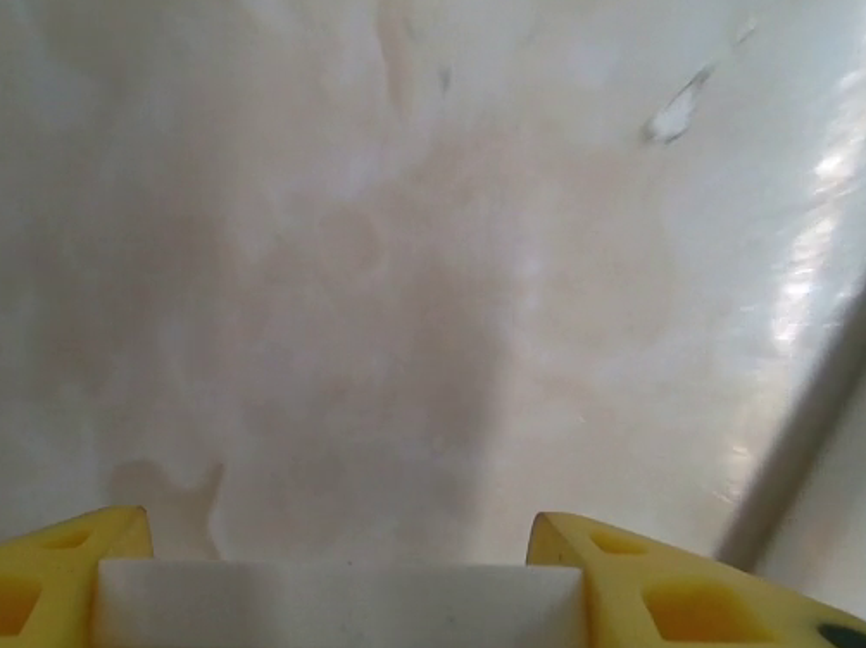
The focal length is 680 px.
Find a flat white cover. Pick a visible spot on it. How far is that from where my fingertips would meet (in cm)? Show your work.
Where the fingertips would meet: at (341, 551), depth ≈ 9.4 cm
Flat white cover: at (344, 626), depth ≈ 6.6 cm
Forward = object depth - fingertip depth = 6.6 - 9.4 = -2.8 cm
Right of the fingertips ≈ 0.0 cm
Down from the fingertips ≈ -0.3 cm
Distance = sqrt(forward^2 + right^2 + down^2) = sqrt((-2.8)^2 + 0.0^2 + (-0.3)^2) = 2.8 cm
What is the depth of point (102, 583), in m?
0.07
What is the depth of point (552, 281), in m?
0.12
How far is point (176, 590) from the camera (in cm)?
7.0
